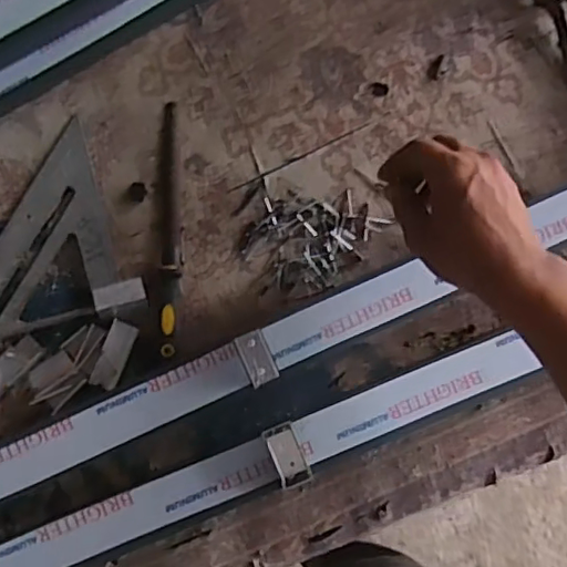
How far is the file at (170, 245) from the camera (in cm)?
57.1
